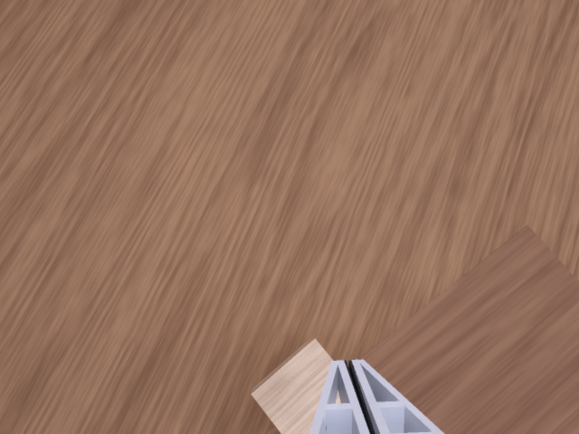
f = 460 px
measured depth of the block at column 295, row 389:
25.5 centimetres
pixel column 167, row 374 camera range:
29.8 centimetres
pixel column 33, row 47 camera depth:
36.2 centimetres
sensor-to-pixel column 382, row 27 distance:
38.6 centimetres
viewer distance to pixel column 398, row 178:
34.8 centimetres
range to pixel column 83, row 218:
32.5 centimetres
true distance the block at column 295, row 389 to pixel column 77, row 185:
21.2 centimetres
